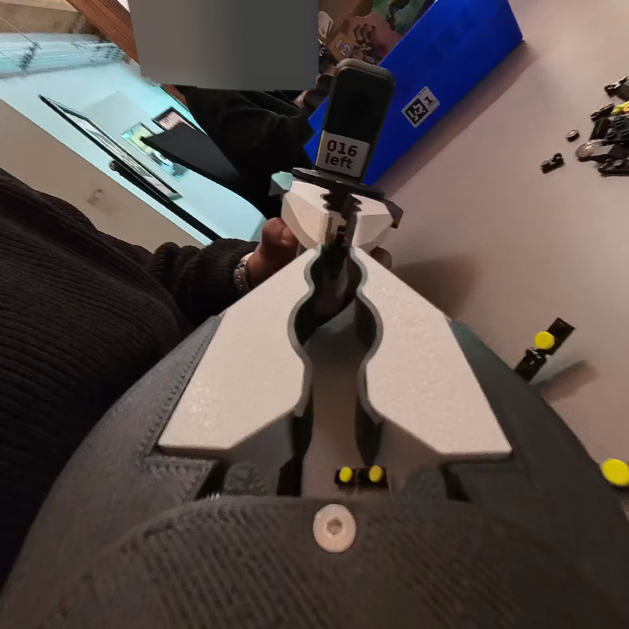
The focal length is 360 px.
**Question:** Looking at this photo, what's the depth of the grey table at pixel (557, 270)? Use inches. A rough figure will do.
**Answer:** 7in

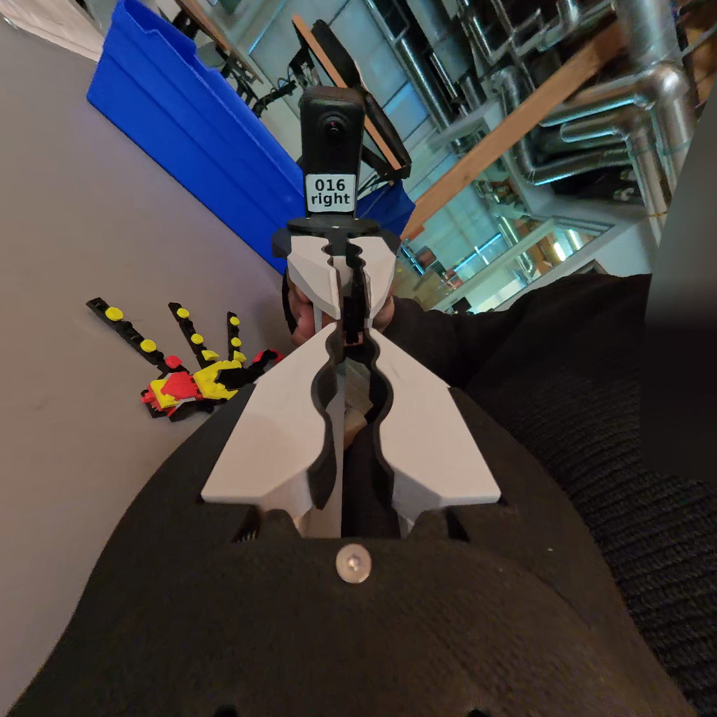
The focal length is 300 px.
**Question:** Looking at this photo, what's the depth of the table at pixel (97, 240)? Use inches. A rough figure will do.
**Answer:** 8in

